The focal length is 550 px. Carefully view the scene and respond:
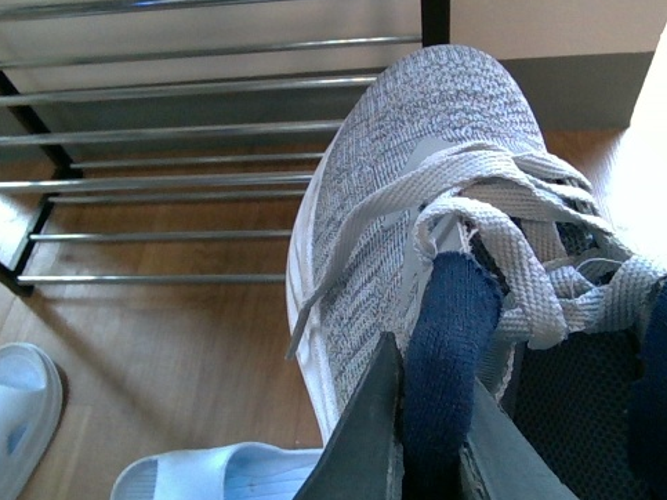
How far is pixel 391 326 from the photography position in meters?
0.119

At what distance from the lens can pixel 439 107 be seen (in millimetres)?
175

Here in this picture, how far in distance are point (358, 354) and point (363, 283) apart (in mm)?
18

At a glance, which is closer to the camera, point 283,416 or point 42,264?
point 283,416

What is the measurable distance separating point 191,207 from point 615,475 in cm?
68.3

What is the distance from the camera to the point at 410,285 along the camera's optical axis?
10.7 cm

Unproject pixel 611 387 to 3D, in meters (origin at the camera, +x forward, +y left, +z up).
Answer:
(0.125, -0.065, -0.032)

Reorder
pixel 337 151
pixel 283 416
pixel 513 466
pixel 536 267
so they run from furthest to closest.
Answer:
pixel 283 416 > pixel 337 151 > pixel 536 267 > pixel 513 466

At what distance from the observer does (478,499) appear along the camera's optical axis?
0.206 ft

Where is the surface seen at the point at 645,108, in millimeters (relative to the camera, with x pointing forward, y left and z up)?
(732, -437, 198)

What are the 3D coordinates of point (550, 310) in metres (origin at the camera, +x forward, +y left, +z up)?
(0.102, -0.041, -0.011)

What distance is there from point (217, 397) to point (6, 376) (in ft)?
0.760

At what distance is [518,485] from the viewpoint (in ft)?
0.206

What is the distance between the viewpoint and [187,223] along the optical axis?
28.91 inches

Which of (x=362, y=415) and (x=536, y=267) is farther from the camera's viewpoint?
(x=536, y=267)

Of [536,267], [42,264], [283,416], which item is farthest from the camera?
[42,264]

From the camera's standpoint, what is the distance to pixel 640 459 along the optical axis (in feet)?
0.389

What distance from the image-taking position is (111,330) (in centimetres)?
66.0

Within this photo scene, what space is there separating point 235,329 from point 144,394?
0.116m

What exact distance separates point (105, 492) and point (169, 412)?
0.090 metres

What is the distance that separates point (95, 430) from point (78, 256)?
23.9 centimetres

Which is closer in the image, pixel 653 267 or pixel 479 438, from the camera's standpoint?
pixel 479 438

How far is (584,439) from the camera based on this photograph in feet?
0.424
